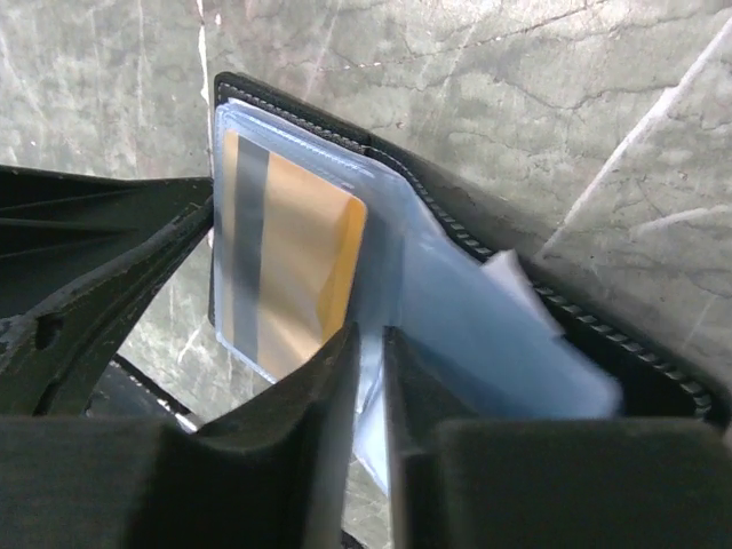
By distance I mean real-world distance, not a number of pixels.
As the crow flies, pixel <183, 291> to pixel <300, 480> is 18 cm.
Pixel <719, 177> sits 9 cm from the camera.
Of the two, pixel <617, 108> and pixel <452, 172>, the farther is pixel <452, 172>.
